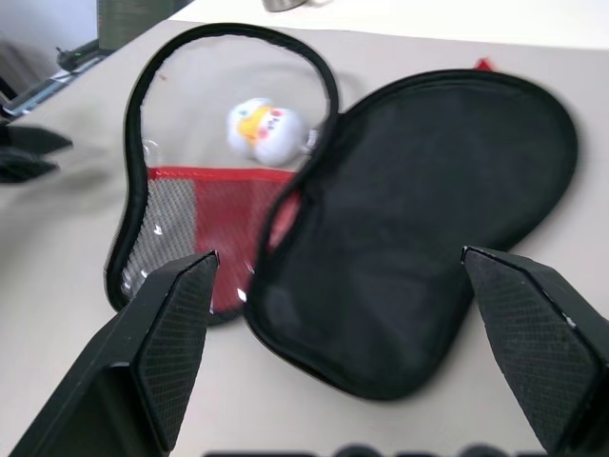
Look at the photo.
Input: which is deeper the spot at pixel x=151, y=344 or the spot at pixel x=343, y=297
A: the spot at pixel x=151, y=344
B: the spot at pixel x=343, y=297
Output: B
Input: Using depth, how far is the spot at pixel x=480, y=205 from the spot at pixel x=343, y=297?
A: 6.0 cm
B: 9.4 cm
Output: B
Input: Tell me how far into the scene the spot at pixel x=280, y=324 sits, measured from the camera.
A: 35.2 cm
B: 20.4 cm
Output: B
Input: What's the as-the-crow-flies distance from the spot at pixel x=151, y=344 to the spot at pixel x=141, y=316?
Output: 0.6 cm.
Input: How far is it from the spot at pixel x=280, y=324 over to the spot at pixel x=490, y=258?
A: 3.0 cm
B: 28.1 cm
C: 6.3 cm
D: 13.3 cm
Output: D
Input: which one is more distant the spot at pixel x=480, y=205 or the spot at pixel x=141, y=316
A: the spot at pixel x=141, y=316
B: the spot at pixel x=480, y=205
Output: B
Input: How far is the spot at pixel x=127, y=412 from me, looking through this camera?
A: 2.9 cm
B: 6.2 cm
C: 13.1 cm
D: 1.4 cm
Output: B
